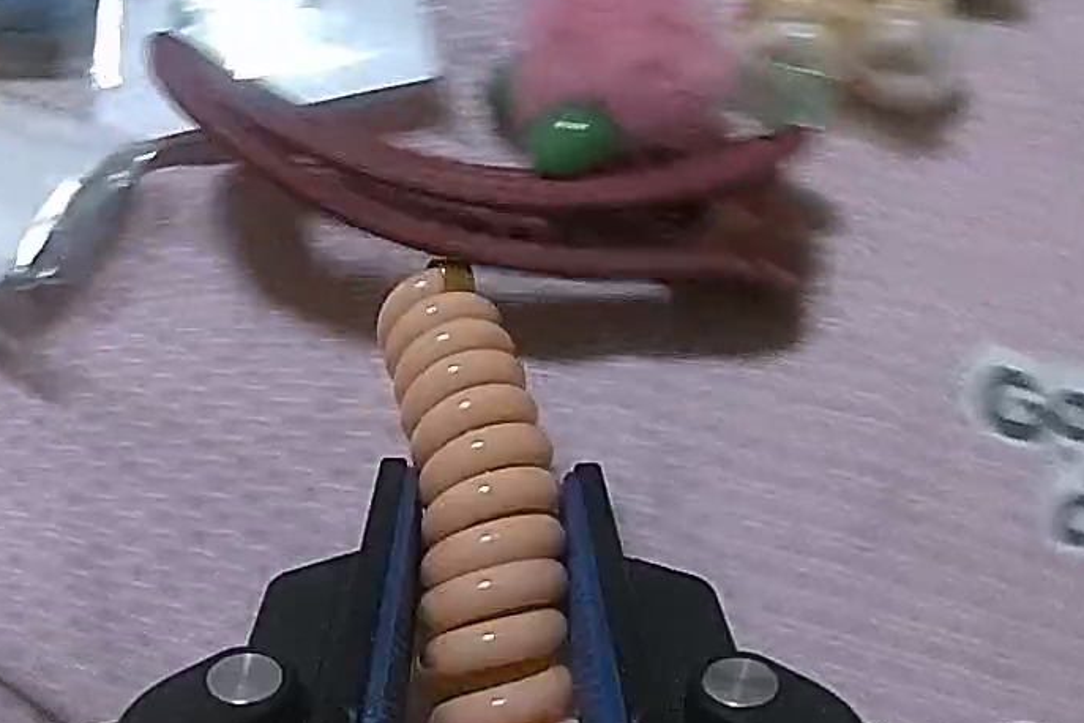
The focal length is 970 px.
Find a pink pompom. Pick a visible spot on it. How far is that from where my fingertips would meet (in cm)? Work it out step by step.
Where the fingertips would meet: pixel (497, 521), depth ≈ 12.9 cm
Pink pompom: pixel (624, 32), depth ≈ 15.1 cm
Ahead = object depth - fingertip depth = 15.1 - 12.9 = 2.2 cm
Right of the fingertips ≈ 2.0 cm
Down from the fingertips ≈ -7.2 cm
Total distance = √(ahead² + right² + down²) = √(2.2² + 2.0² + (-7.2)²) = 7.8 cm
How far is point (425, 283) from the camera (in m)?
0.14
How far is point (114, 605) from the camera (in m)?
0.12
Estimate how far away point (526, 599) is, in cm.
9.8
